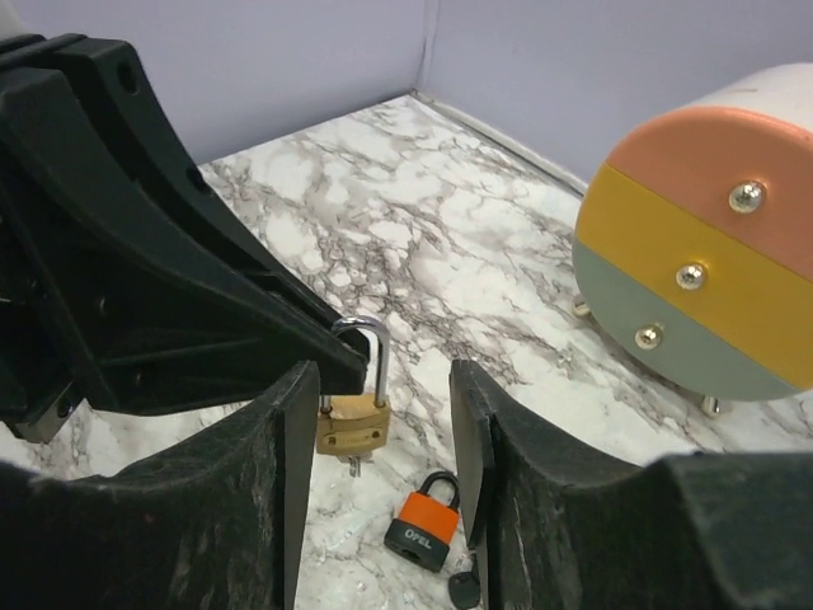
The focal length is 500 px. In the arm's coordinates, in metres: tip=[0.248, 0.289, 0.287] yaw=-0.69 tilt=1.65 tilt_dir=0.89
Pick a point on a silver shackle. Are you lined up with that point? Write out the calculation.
Silver shackle: at (351, 323)
Spot straight below the gripper: (372, 605)
Gap right in the picture ≈ -0.012 m
Gap up in the picture ≈ 0.020 m
Picture right, in the arm's axes = (cos(yaw), sin(yaw)) = (cos(-0.69), sin(-0.69)) = (0.771, -0.637)
Picture up, in the arm's axes = (-sin(yaw), cos(yaw)) = (0.637, 0.771)
Move = gap right * picture right + gap up * picture up = -0.012 * (0.771, -0.637) + 0.020 * (0.637, 0.771) = (0.003, 0.023) m
Goal = tip + move = (0.248, 0.289) + (0.003, 0.023) = (0.251, 0.312) m
Length of the move = sqrt(0.003^2 + 0.023^2) = 0.023 m
Lined up (within 0.02 m)? 0.023 >= 0.02, so no
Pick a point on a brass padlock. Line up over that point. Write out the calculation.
Brass padlock: at (353, 422)
Spot straight below the gripper: (372, 605)
Gap right in the picture ≈ -0.011 m
Gap up in the picture ≈ 0.012 m
Picture right, in the arm's axes = (cos(yaw), sin(yaw)) = (cos(-0.69), sin(-0.69)) = (0.771, -0.637)
Picture up, in the arm's axes = (-sin(yaw), cos(yaw)) = (0.637, 0.771)
Move = gap right * picture right + gap up * picture up = -0.011 * (0.771, -0.637) + 0.012 * (0.637, 0.771) = (-0.001, 0.016) m
Goal = tip + move = (0.248, 0.289) + (-0.001, 0.016) = (0.247, 0.305) m
Length of the move = sqrt((-0.001)^2 + 0.016^2) = 0.016 m
Already lined up (within 0.02 m)? 0.016 < 0.02, so yes
